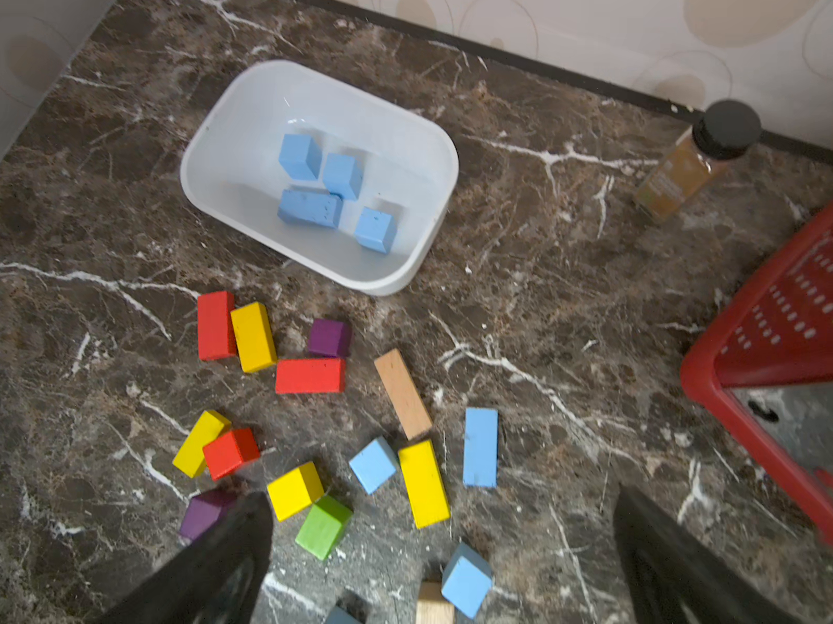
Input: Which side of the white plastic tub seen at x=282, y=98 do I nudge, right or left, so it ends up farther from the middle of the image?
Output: right
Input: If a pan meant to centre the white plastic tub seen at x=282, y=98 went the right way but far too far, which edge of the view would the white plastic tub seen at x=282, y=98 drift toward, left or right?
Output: right
